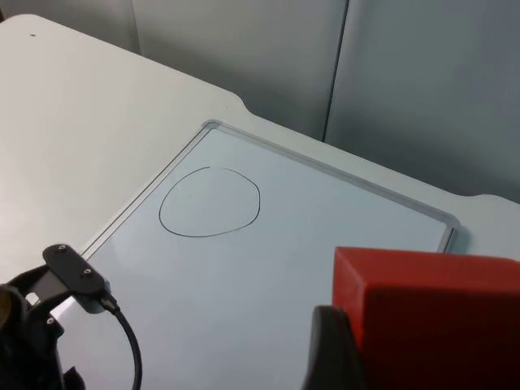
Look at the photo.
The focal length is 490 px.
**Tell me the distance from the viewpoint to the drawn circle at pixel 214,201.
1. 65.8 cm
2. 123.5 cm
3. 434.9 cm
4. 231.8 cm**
1

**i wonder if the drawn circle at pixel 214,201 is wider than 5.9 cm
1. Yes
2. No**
1

